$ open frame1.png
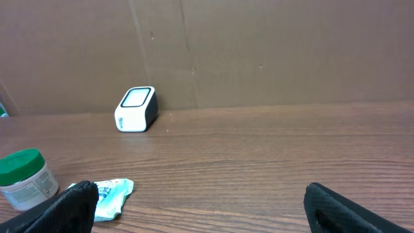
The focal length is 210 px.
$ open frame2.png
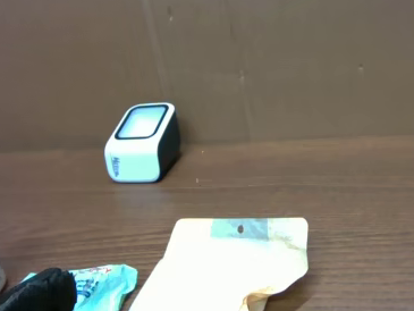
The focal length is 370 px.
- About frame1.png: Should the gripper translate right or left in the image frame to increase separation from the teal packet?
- Right
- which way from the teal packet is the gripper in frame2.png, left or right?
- Right
